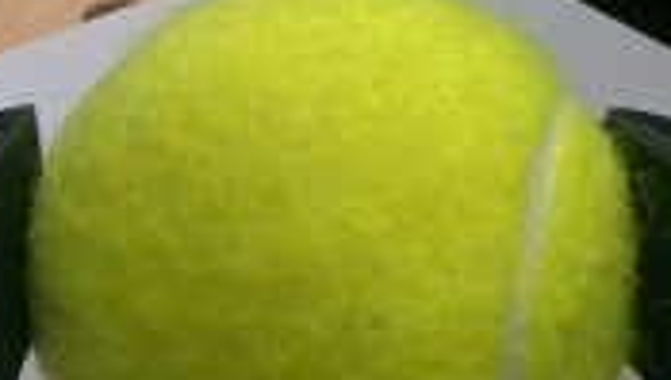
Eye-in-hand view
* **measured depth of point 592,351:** 7.0 centimeters
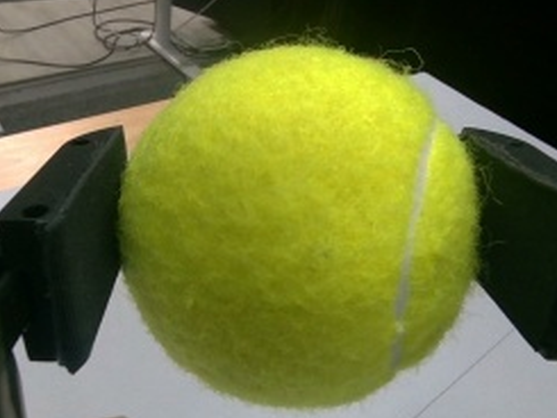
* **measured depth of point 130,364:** 28.1 centimeters
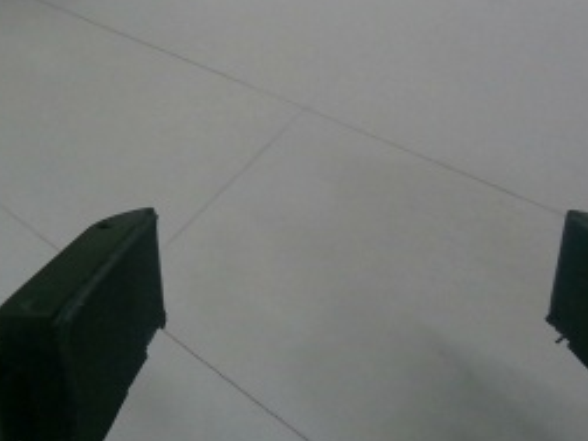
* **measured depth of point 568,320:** 7.9 centimeters
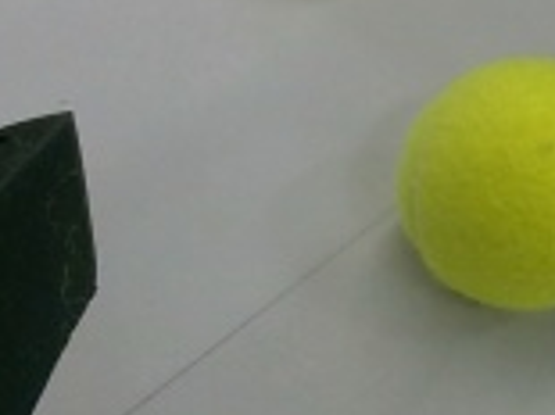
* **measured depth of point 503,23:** 29.3 centimeters
